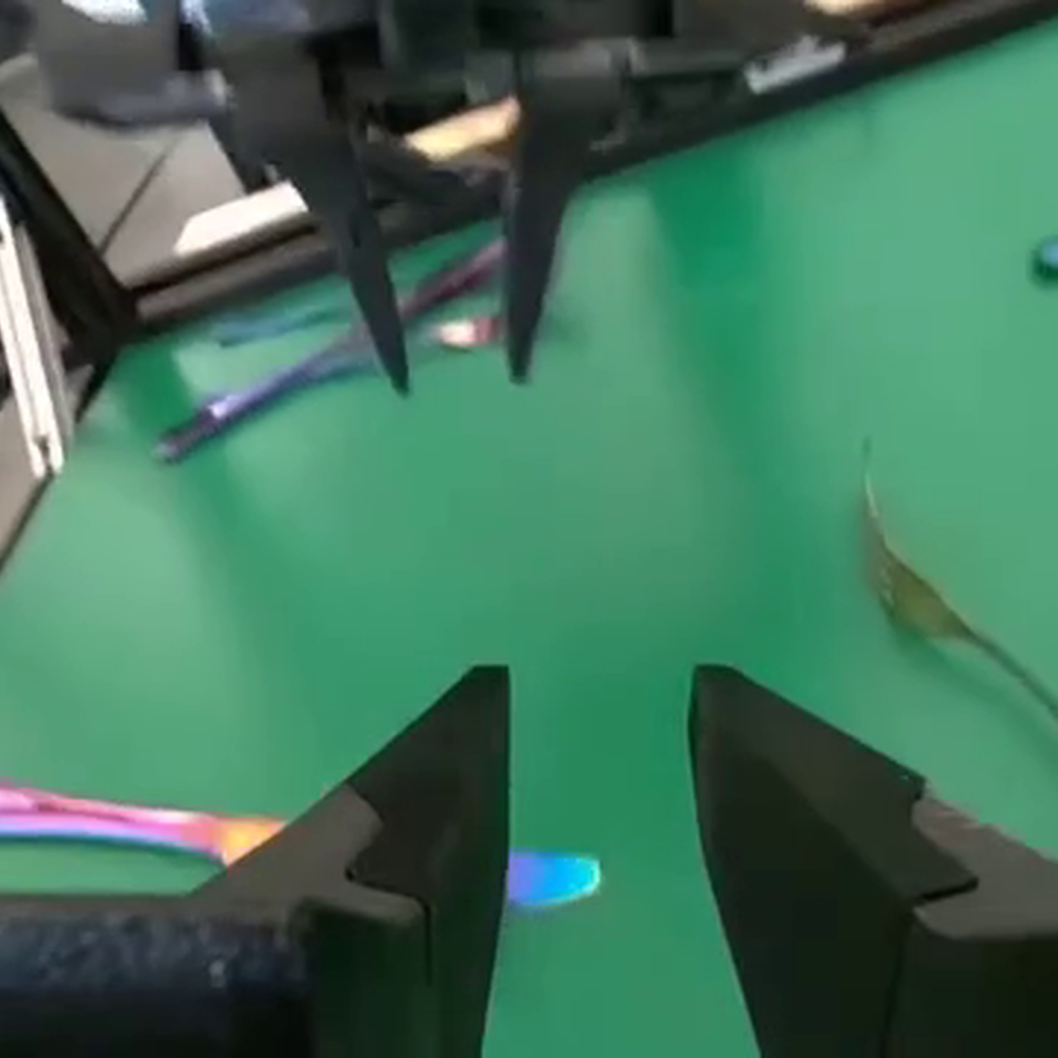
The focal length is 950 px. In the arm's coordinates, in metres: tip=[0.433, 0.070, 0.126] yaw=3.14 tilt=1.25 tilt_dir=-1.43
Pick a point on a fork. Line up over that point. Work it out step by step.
Fork: at (1012, 674)
Going straight down, the gripper lands: below the image
Gap right in the image: about 0.069 m
Gap up in the image: about 0.085 m
Image right, in the arm's axes = (cos(yaw), sin(yaw)) = (cos(3.14), sin(3.14)) = (-1.000, 0.002)
Image up, in the arm's axes = (-sin(yaw), cos(yaw)) = (-0.002, -1.000)
Move = gap right * image right + gap up * image up = 0.069 * (-1.000, 0.002) + 0.085 * (-0.002, -1.000) = (-0.069, -0.085) m
New position = tip + move = (0.433, 0.070) + (-0.069, -0.085) = (0.364, -0.015) m
Length of the move = sqrt((-0.069)^2 + (-0.085)^2) = 0.109 m
Lined up to begin with (within 0.02 m)? 0.109 >= 0.02, so no
